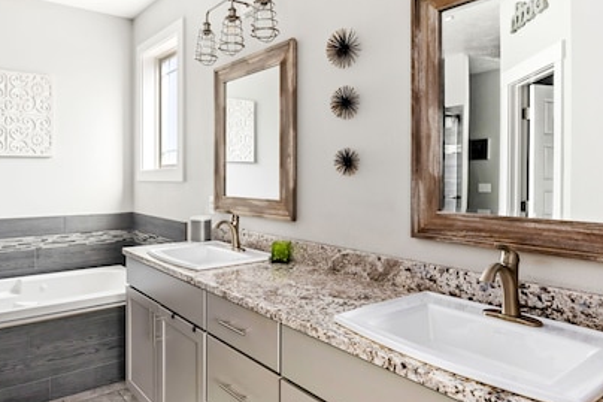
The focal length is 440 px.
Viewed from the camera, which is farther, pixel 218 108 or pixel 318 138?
pixel 218 108

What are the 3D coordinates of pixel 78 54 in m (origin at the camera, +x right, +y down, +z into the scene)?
(-1.86, -1.22, 3.41)

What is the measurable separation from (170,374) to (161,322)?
24 centimetres

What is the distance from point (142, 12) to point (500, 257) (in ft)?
11.0

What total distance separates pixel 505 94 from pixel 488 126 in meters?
0.10

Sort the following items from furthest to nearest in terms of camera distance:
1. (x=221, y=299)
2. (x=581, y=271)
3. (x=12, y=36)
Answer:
(x=12, y=36) > (x=221, y=299) > (x=581, y=271)

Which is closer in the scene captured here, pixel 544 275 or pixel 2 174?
pixel 544 275

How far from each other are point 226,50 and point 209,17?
40 centimetres

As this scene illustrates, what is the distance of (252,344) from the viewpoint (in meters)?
1.52

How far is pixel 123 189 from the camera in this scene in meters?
3.74

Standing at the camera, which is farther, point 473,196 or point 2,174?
point 2,174

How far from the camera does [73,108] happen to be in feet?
11.2

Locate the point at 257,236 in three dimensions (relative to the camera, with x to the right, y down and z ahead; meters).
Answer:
(-0.25, 0.19, 2.40)

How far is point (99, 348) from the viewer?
2692 mm

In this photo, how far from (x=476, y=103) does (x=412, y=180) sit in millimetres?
331

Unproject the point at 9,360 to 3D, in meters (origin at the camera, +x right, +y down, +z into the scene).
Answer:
(-1.66, 0.91, 2.37)

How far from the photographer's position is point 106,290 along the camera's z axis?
3421 millimetres

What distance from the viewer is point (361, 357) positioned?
1.13m

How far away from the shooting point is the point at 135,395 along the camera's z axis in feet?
8.28

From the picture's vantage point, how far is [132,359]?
2.56 metres

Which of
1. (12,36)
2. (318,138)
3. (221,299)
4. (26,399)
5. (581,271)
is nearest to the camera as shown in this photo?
(581,271)

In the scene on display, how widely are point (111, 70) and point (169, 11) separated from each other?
87 cm

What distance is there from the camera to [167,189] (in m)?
3.25
